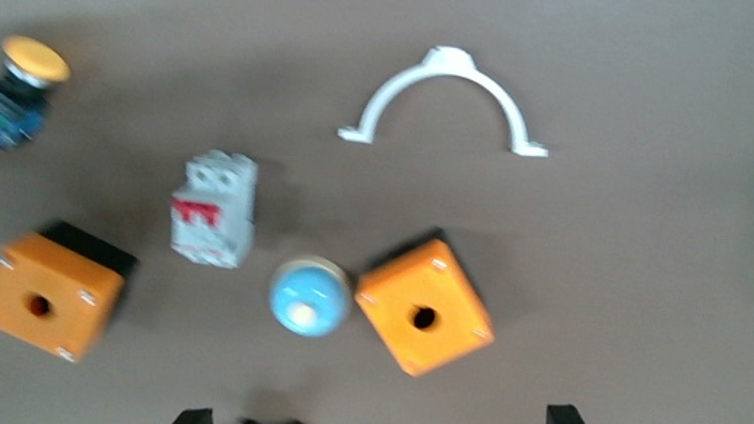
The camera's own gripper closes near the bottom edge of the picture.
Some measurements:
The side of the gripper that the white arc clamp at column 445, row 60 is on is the right.
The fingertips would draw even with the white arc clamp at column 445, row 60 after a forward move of 0.26 m.
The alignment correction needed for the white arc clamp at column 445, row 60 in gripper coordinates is 0.03 m right and 0.14 m up.
